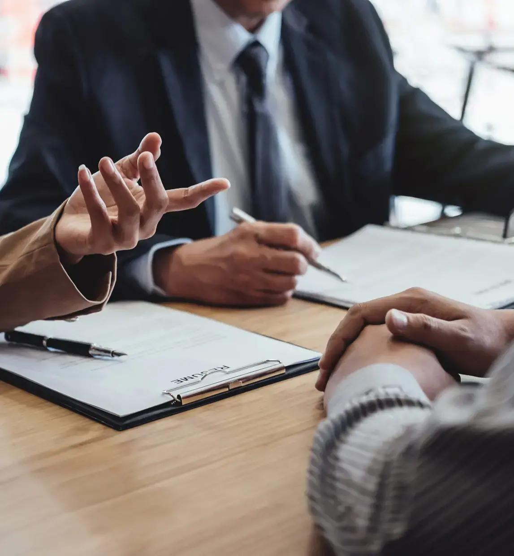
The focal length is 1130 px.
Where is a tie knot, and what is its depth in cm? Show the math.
Position in the image: (254, 67)
Opposite edges: (251, 43), (259, 96)
Size in pixels = √((259 − 251)² + (96 − 43)²) = 54 px
True size ≈ 5.8 cm
Depth = focal length × true size / size in pixels = 1130 × 5.8 / 54 = 121.4 cm
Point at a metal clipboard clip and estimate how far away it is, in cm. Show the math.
Position in the image: (226, 381)
Opposite edges: (163, 393), (283, 365)
Size in pixels = √((283 − 163)² + (393 − 365)²) = 123 px
True size ≈ 8.3 cm
Depth = focal length × true size / size in pixels = 1130 × 8.3 / 123 = 76.3 cm
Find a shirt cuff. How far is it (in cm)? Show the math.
Position in the image: (373, 382)
Opposite edges: (330, 398), (413, 377)
Size in pixels = √((413 − 330)² + (398 − 377)²) = 86 px
True size ≈ 5.0 cm
Depth = focal length × true size / size in pixels = 1130 × 5.0 / 86 = 65.7 cm
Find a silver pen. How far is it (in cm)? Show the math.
Position in the image: (248, 218)
Opposite edges: (232, 210), (345, 282)
Size in pixels = √((345 − 232)² + (282 − 210)²) = 134 px
True size ≈ 12.1 cm
Depth = focal length × true size / size in pixels = 1130 × 12.1 / 134 = 102.0 cm
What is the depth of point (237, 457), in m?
0.674
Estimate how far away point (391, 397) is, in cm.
60.9
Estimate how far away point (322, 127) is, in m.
1.276
